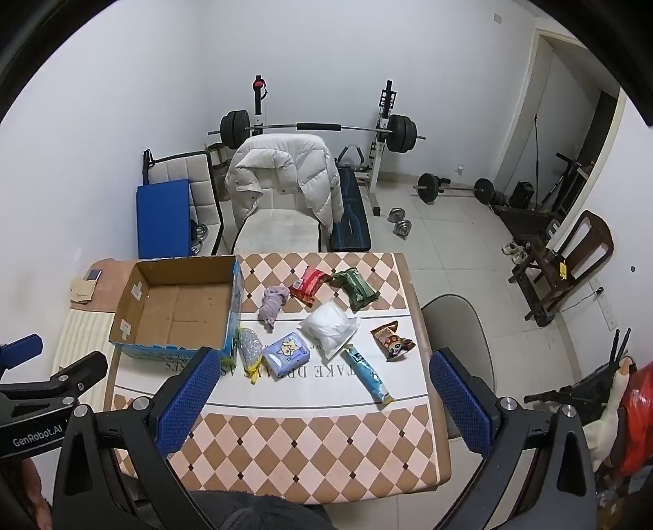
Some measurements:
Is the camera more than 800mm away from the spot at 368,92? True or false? True.
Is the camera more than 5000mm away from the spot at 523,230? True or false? False.
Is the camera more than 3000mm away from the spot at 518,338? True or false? False.
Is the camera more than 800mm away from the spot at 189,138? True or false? True.
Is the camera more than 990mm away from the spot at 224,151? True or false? True.
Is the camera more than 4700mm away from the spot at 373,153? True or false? False.
